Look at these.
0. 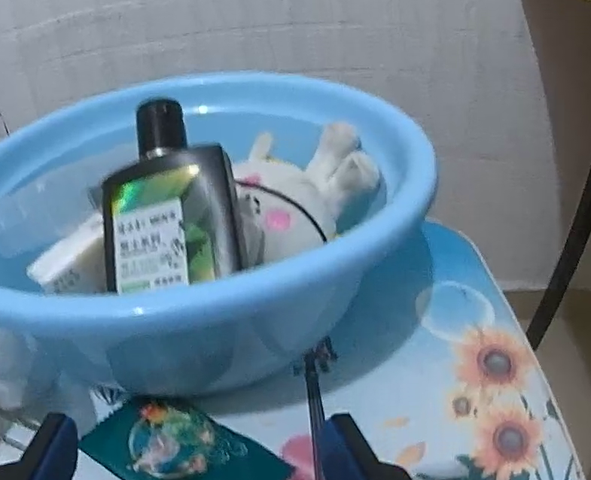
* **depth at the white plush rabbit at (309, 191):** 24.2 centimeters
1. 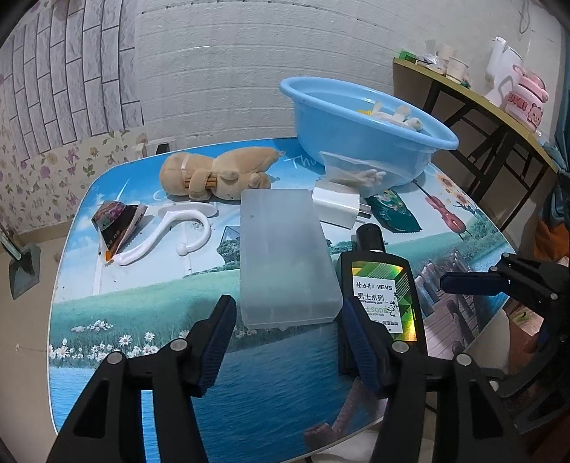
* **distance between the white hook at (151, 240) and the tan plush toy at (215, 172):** 8.1 centimeters
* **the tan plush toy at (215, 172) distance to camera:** 19.5 centimeters
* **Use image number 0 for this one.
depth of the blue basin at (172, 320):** 12.0 centimeters
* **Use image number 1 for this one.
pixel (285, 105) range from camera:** 71.7 centimeters
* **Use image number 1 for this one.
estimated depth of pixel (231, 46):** 51.6 centimeters
